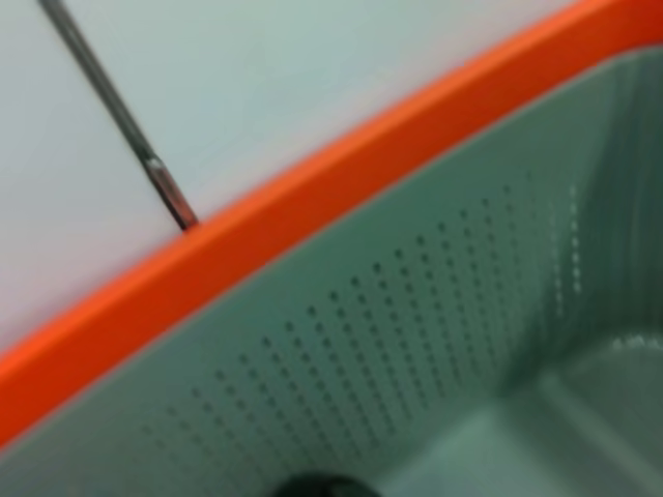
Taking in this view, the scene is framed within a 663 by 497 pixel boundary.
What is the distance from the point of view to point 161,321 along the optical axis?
0.655ft

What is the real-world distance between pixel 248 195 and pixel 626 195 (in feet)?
0.54

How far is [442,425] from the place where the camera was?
1.050ft

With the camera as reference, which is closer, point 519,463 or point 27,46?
point 27,46

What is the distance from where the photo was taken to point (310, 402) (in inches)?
10.17

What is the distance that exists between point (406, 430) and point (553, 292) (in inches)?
3.77

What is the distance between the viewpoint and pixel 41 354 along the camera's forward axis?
0.18 m

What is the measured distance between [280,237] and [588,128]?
126 millimetres

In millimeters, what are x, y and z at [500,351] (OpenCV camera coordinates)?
(85, 48, 306)

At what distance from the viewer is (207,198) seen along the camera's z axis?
0.20m

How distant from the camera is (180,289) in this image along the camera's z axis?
0.20 m

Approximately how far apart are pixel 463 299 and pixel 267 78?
0.13 m

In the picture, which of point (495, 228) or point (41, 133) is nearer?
point (41, 133)

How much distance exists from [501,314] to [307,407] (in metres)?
0.10

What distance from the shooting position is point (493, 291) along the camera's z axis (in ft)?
0.91

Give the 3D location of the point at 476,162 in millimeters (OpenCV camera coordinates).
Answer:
(54, -33, 228)

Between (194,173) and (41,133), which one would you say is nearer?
(41,133)

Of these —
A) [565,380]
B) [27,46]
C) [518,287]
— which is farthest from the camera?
[565,380]

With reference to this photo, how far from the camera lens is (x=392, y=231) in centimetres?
22.8

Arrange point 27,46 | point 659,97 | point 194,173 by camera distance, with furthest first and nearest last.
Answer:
point 659,97
point 194,173
point 27,46

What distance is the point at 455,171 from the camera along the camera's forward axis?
0.741 feet

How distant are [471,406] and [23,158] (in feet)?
0.79

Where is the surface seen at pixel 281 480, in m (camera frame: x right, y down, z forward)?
(-0.019, 0.100, 0.277)
